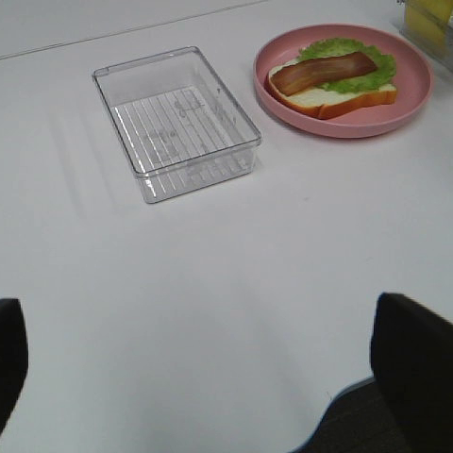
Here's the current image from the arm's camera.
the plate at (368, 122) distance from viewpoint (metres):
0.539
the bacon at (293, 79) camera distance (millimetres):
553
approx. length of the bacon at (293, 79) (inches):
4.9
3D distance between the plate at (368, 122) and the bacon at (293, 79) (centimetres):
10.0
